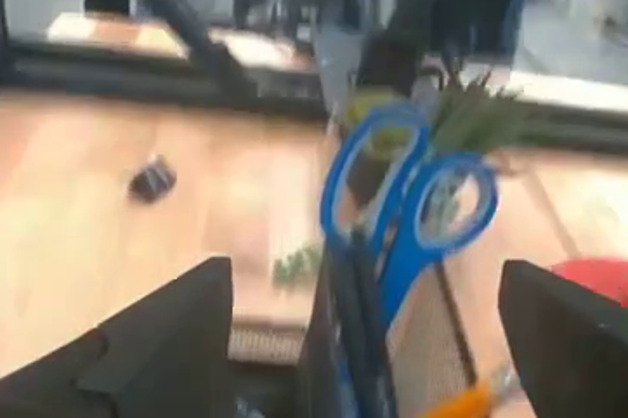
The orange pencil @ (467, 408) is the target. Does the scissors @ (417, 170) need to go farther from the camera or closer to it to reach it? Answer with one word.
closer
Which way, up or down in the image, would the scissors @ (417, 170) have to slide to end up at the orange pencil @ (467, 408)?
down
Hey, if someone wanted to slide the orange pencil @ (467, 408) so it lines up with the gripper, would they push it right or left in the photo?
left
Would you say my fingertips are to the right of the scissors @ (417, 170)?
no
